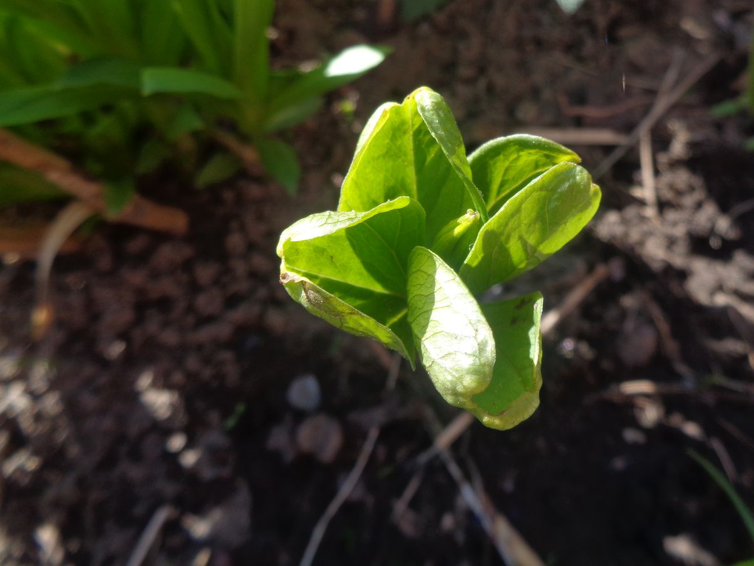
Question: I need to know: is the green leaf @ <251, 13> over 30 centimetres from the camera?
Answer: No.

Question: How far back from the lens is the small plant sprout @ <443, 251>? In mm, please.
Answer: It's roughly 143 millimetres from the lens.

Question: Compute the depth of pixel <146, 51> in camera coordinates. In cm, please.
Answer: The camera is 22.7 centimetres from pixel <146, 51>.

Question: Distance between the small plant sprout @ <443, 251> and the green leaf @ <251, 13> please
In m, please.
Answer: I get 0.111 metres.

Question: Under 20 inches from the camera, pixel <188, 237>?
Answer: Yes.

